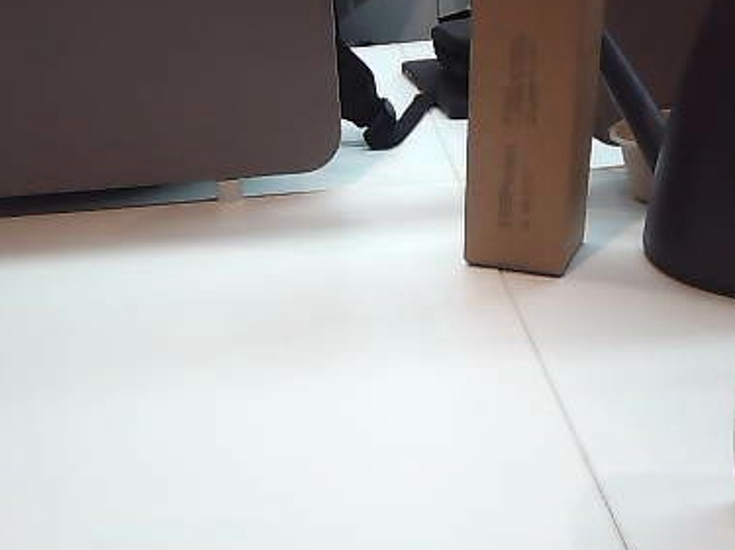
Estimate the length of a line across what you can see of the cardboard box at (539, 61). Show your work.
True size ≈ 7.6 cm
Edges: (472, 59), (597, 63)
Apparent size = √((597 − 472)² + (63 − 59)²) = 125 px
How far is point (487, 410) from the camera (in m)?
0.44
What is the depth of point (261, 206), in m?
0.75
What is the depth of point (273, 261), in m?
0.64
